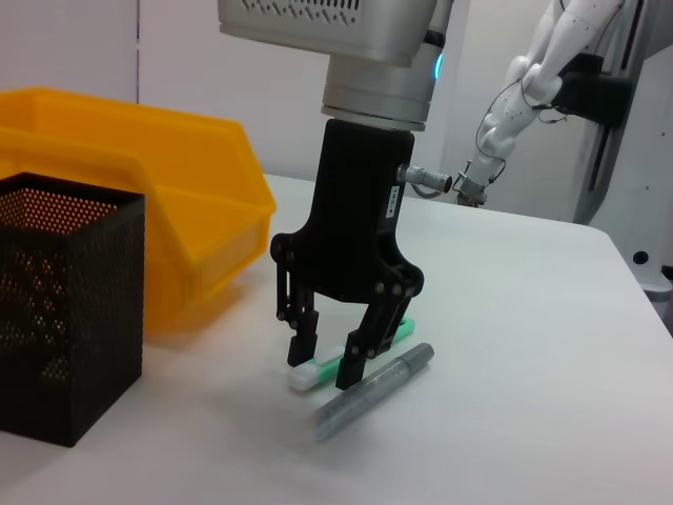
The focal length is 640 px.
**Question:** Do you know how wide the grey glittery glue stick is in millimeters?
**Answer:** 16

**Question:** How much distance lies between the grey glittery glue stick at pixel x=373, y=395 and the pen holder at pixel x=63, y=305, point to point in millimeters?
**Answer:** 173

